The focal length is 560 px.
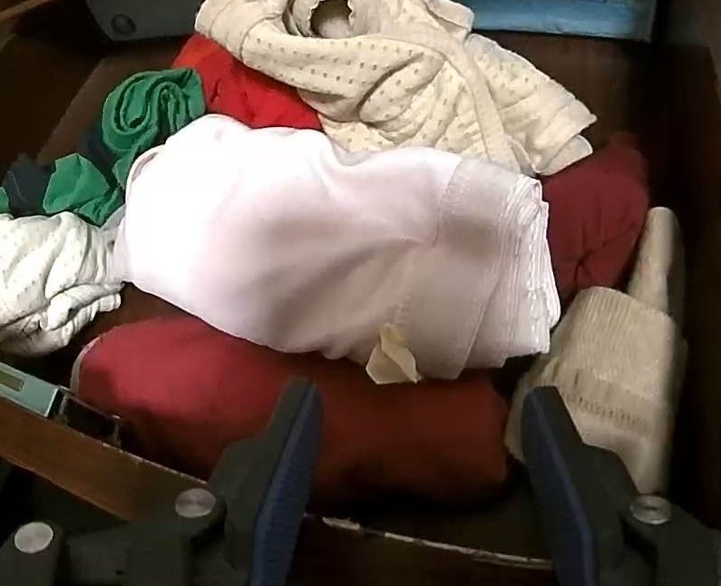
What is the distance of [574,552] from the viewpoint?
0.07 metres

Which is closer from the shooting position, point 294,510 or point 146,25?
point 294,510

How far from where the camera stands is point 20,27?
26.9 cm

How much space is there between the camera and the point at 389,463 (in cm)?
15.2

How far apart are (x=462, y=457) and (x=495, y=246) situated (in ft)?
0.19

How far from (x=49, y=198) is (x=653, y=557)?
0.854 feet

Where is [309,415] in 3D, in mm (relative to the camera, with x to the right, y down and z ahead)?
(-10, 23, 105)

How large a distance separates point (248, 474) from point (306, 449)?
1.7cm

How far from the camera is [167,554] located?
6.7cm

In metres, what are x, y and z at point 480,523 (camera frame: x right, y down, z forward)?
(0.035, 0.071, 0.161)

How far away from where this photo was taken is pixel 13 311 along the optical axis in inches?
7.87

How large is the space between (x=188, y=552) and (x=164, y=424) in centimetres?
11.1

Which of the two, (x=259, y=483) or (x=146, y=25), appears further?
(x=146, y=25)

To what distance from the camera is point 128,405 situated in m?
0.18

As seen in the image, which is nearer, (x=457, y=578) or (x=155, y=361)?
(x=457, y=578)

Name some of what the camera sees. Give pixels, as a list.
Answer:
- open drawer (713, 215)

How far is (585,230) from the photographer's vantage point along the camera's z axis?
158 mm

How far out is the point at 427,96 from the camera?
18.6 centimetres
